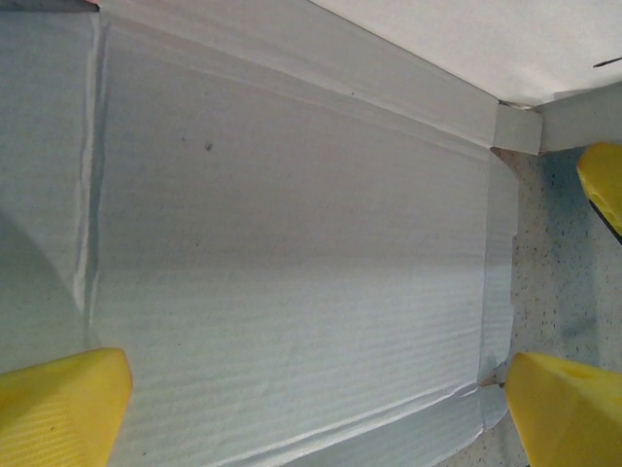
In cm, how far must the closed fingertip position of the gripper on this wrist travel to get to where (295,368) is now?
4.1

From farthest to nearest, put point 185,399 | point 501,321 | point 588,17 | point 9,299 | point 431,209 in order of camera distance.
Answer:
point 501,321, point 431,209, point 588,17, point 185,399, point 9,299

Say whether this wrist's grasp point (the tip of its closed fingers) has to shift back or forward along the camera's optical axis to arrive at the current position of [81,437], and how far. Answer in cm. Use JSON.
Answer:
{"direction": "back", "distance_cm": 1.7}

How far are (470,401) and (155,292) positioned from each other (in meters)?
0.179

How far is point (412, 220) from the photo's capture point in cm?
16.9

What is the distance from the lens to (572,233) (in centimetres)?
28.7

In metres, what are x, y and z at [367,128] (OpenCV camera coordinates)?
(0.023, -0.041, 0.150)

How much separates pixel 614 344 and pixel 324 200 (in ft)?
1.256

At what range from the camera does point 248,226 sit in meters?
0.119

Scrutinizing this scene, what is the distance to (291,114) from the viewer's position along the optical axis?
0.128 m

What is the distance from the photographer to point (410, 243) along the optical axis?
168 mm

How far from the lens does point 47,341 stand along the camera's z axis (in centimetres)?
8.8

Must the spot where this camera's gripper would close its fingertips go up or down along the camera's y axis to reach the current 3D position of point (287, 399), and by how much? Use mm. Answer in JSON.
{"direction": "down", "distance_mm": 23}

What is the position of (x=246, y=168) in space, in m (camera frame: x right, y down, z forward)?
(-0.020, -0.020, 0.118)

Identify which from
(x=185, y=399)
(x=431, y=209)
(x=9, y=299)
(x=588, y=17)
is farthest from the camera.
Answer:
(x=431, y=209)

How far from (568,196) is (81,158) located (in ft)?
1.021

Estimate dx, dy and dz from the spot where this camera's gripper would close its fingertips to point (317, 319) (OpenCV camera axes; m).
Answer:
(0.001, -0.003, 0.044)

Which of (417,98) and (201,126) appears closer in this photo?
(201,126)

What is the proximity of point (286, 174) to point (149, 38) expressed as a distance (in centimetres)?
5.5

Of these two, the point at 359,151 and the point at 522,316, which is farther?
the point at 522,316

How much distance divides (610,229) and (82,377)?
0.269 m

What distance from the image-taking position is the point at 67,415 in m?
0.072

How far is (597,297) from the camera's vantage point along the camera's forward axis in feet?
1.072

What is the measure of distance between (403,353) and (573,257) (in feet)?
0.677

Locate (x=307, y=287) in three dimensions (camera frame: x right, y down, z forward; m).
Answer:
(-0.001, 0.019, 0.134)

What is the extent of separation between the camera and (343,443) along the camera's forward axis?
0.145m

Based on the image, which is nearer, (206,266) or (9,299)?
(9,299)
